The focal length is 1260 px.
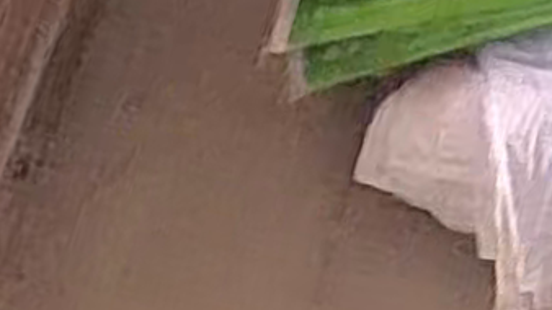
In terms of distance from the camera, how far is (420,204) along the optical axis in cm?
159.2

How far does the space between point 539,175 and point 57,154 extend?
24.35 inches

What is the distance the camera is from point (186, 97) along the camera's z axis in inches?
65.22

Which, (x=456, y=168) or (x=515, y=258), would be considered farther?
(x=456, y=168)

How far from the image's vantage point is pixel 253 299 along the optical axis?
1.615 metres

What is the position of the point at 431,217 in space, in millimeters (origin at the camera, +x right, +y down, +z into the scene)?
(197, 79, 1581)

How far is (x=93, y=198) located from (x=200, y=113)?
17.5 centimetres

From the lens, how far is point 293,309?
5.263ft

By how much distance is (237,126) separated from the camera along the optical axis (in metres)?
1.656

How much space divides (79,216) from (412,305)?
0.447m

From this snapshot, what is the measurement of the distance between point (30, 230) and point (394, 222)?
46.2cm

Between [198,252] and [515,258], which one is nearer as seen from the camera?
[515,258]

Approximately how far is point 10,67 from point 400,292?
557 millimetres

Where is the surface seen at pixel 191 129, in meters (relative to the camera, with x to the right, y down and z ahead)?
(-0.109, -0.033, 1.657)

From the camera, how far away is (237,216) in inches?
64.46

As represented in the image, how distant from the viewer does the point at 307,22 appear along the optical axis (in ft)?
5.301

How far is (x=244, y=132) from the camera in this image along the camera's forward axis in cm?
165.5

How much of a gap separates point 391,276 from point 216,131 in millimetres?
311

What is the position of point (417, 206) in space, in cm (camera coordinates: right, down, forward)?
(17.9, 6.5, 159.5)

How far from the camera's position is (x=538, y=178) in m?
1.408
